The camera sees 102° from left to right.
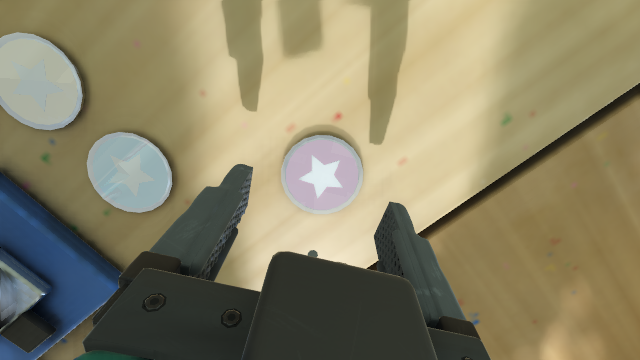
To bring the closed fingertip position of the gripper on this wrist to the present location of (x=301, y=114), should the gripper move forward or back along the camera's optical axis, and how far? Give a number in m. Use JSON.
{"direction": "forward", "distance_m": 0.028}

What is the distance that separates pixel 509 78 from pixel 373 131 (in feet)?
0.33

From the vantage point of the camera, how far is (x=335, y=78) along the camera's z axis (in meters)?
0.18

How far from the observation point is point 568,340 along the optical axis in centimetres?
24.5

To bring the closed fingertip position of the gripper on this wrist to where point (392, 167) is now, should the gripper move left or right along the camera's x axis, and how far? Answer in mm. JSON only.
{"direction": "right", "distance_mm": 57}

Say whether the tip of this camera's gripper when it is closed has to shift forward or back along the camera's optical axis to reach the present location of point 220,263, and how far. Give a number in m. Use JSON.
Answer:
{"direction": "back", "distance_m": 0.044}

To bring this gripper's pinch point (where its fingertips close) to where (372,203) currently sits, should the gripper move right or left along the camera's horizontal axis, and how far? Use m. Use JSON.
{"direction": "right", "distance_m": 0.043}

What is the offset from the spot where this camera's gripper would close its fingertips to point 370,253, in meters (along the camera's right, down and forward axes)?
(0.044, 0.047, 0.060)

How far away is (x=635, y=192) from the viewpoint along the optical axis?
205 mm

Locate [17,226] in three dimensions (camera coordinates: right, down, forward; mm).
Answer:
(-221, 34, 191)

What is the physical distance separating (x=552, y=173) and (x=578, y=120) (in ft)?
0.13

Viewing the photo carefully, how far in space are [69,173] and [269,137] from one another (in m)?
0.15

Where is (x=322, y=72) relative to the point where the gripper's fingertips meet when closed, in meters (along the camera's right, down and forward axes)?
(0.003, -0.088, 0.021)

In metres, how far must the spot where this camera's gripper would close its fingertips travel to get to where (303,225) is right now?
0.06

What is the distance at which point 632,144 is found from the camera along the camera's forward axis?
194 millimetres

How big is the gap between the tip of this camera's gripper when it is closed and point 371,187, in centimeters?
6.1

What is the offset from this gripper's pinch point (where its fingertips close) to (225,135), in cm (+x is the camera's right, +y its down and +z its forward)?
(-6.7, -4.6, 3.2)

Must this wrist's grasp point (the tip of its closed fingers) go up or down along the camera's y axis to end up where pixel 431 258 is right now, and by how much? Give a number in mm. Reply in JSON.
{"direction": "down", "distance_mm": 21}

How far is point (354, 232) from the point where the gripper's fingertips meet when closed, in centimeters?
6.8

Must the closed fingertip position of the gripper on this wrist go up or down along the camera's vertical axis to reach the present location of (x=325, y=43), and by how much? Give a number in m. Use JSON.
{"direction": "up", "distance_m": 0.105}
